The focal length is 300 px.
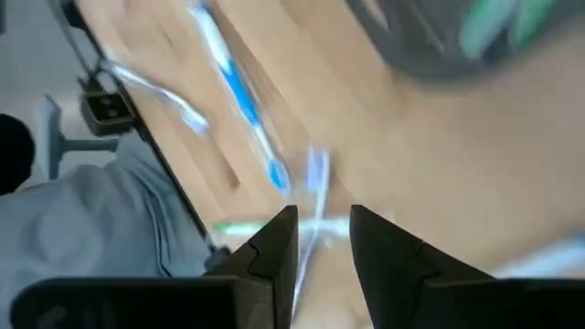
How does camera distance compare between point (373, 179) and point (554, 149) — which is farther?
point (373, 179)

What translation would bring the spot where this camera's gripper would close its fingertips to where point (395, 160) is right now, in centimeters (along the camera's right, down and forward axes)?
(5.5, -2.2, 8.2)

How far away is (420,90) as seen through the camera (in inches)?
6.76

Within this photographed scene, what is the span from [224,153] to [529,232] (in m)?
0.242

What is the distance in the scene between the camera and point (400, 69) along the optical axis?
0.175 metres

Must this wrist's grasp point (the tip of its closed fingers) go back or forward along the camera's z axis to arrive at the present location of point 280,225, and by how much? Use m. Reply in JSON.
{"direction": "back", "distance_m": 0.024}

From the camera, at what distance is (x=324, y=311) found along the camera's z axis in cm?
26.2

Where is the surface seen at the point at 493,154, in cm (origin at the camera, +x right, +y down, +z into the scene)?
(10.7, -0.6, 15.8)

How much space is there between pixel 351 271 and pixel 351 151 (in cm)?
9.8

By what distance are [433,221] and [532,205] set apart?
0.051m

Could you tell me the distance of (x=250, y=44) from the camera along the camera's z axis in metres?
0.238

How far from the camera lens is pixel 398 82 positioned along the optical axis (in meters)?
0.178

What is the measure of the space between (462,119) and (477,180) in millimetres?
36

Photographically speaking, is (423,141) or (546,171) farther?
(423,141)

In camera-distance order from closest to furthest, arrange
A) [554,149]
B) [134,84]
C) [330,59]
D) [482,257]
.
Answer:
[554,149]
[482,257]
[330,59]
[134,84]

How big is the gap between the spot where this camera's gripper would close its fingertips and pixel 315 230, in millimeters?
127

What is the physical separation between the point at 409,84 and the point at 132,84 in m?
0.329

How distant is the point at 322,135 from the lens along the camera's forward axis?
21.9 cm

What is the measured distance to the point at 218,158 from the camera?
298 mm

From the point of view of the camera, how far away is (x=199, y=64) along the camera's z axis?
28.1 centimetres

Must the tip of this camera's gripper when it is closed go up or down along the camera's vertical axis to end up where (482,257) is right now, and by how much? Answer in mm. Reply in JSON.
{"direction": "down", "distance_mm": 36}

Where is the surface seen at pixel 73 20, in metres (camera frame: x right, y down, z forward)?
(-0.312, -0.205, 0.413)

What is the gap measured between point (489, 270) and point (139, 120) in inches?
15.26

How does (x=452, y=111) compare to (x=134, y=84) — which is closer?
(x=452, y=111)

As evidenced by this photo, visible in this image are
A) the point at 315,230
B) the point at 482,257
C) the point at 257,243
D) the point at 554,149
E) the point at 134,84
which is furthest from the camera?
the point at 134,84

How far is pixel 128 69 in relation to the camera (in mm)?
356

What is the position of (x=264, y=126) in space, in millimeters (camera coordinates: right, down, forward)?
(-25, -33, 250)
